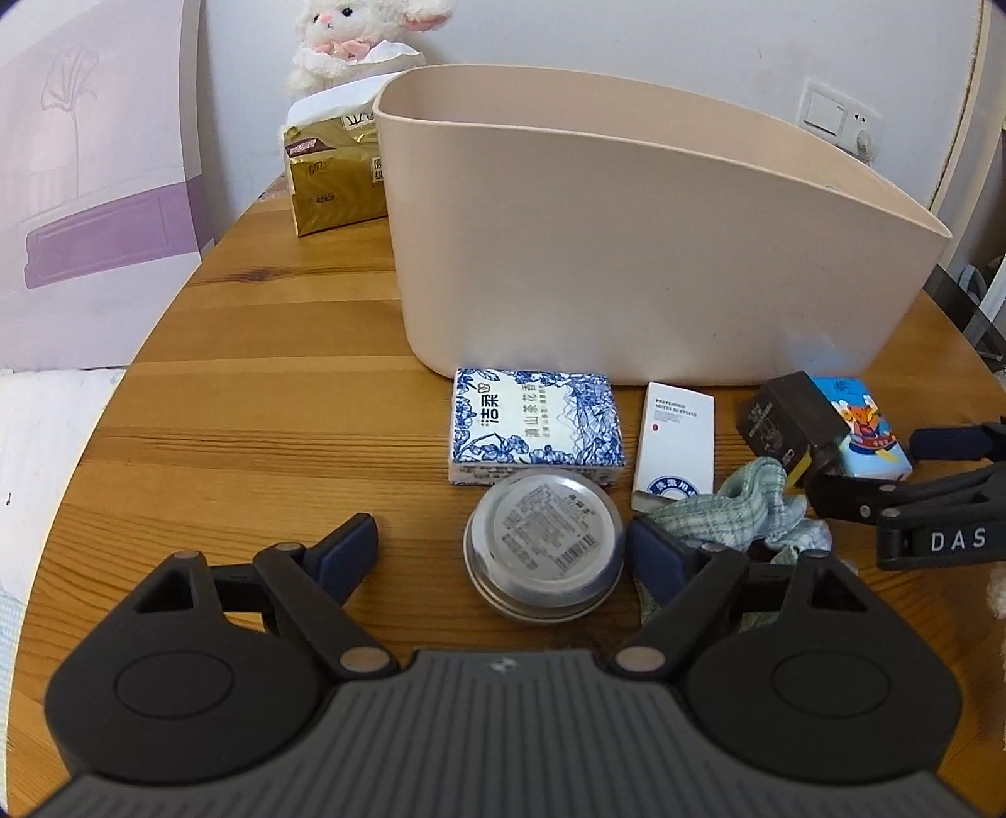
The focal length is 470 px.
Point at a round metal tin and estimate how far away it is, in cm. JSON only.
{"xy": [543, 544], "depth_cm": 13.9}
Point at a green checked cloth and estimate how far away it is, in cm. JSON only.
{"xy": [747, 510], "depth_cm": 13.7}
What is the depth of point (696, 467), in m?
0.170
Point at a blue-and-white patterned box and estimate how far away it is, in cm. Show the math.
Position in the image: (535, 425)
Endpoints: (450, 426), (621, 432)
Span in the image = sqrt((621 - 450)**2 + (432 - 426)**2) = 171 px
True span ~ 6.3 cm
Depth = focal length * true span / span in the image = 470 * 6.3 / 171 = 17.3 cm
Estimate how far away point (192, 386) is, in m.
0.201
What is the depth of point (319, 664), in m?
0.061
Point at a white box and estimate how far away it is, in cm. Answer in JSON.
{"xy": [676, 443], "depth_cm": 17.7}
